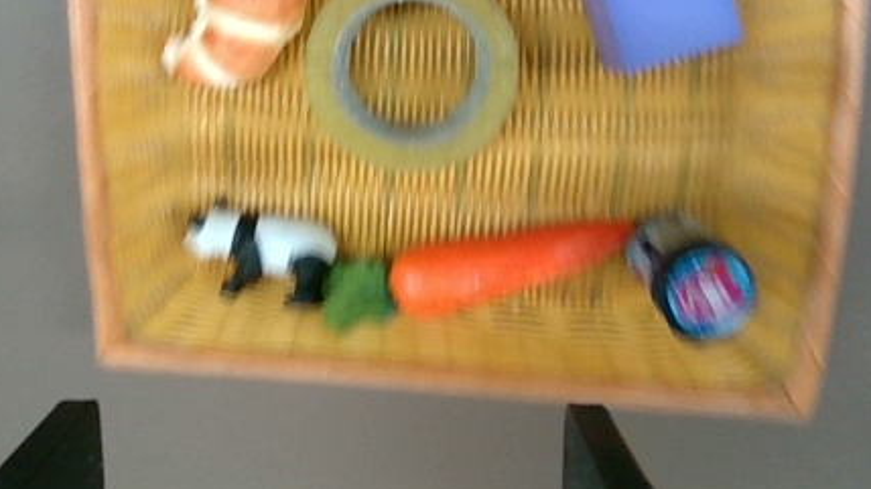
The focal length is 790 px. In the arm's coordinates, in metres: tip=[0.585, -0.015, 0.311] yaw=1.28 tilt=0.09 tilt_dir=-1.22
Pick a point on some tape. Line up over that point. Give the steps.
Tape: at (390, 145)
Going straight down, the gripper lands at: (404, 180)
Gap right in the picture ≈ -0.005 m
Gap up in the picture ≈ 0.027 m
Picture right, in the arm's axes = (cos(yaw), sin(yaw)) = (cos(1.28), sin(1.28)) = (0.287, 0.958)
Picture up, in the arm's axes = (-sin(yaw), cos(yaw)) = (-0.958, 0.287)
Move = gap right · picture right + gap up · picture up = -0.005 · (0.287, 0.958) + 0.027 · (-0.958, 0.287) = (-0.027, 0.003) m
New position = tip + move = (0.585, -0.015) + (-0.027, 0.003) = (0.558, -0.012) m
Distance to move = √((-0.027)² + 0.003²) = 0.027 m
Lined up before moving (within 0.02 m)? 0.027 ≥ 0.02, so no
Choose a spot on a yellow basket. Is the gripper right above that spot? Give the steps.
Yellow basket: at (738, 134)
Going straight down, the gripper lands at: (404, 180)
Gap right in the picture ≈ 0.192 m
Gap up in the picture ≈ 0.026 m
Picture right, in the arm's axes = (cos(yaw), sin(yaw)) = (cos(1.28), sin(1.28)) = (0.287, 0.958)
Picture up, in the arm's axes = (-sin(yaw), cos(yaw)) = (-0.958, 0.287)
Move = gap right · picture right + gap up · picture up = 0.192 · (0.287, 0.958) + 0.026 · (-0.958, 0.287) = (0.030, 0.191) m
New position = tip + move = (0.585, -0.015) + (0.030, 0.191) = (0.615, 0.176) m
Distance to move = √(0.030² + 0.191²) = 0.193 m
Lined up (within 0.02 m)? 0.193 ≥ 0.02, so no
